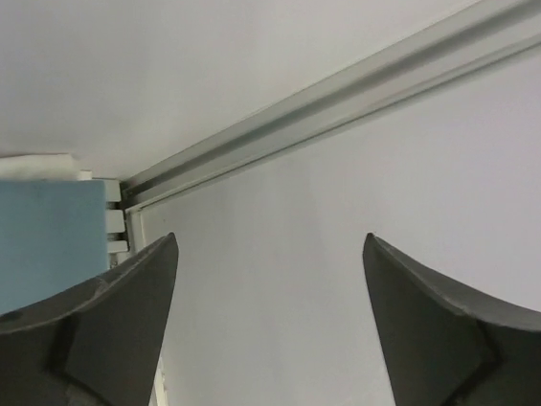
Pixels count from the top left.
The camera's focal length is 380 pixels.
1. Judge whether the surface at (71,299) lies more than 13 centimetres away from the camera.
no
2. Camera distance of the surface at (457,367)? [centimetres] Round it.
7 centimetres
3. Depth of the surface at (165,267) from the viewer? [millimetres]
131 millimetres
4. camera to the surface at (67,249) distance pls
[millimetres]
263 millimetres
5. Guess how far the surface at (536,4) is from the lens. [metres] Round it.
0.18 metres
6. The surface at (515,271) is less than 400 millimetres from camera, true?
yes
